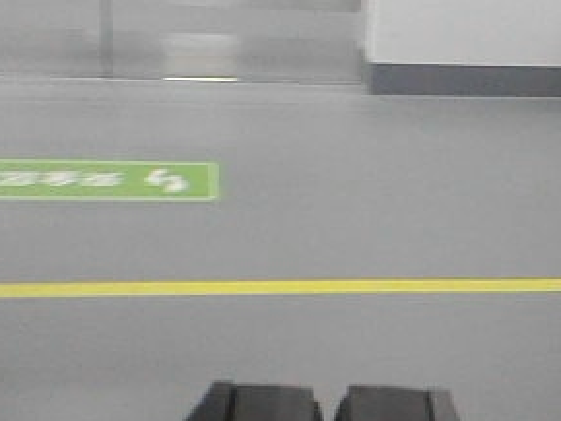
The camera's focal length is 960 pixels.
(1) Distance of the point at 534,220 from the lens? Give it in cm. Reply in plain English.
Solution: The estimated depth of the point at 534,220 from the camera is 258.0 cm.
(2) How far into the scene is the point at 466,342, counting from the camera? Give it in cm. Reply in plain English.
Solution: From where the picture was taken, the point at 466,342 is about 194.5 cm away.
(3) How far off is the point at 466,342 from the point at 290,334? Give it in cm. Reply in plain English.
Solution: The estimated distance from the point at 466,342 to the point at 290,334 is 36.2 cm.
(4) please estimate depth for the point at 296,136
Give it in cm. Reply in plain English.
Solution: The distance from the camera to the point at 296,136 is 313.0 cm.
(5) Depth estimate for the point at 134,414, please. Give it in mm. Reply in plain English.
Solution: The point at 134,414 has a depth from the camera of 1660 mm.
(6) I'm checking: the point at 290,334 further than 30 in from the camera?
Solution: Yes
